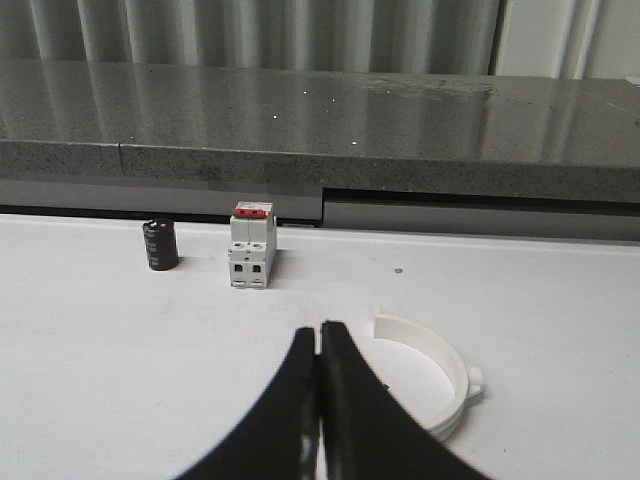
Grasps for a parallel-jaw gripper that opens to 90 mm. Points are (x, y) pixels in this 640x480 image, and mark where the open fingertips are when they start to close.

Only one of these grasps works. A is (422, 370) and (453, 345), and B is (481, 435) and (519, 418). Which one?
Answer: A

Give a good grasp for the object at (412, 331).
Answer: [[435, 385], [471, 372]]

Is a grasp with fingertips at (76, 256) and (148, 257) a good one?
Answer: No

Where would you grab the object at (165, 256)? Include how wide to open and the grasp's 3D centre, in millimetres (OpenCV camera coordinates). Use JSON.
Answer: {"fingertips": [[126, 250], [196, 250]], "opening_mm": 71, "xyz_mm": [-160, 23, 508]}

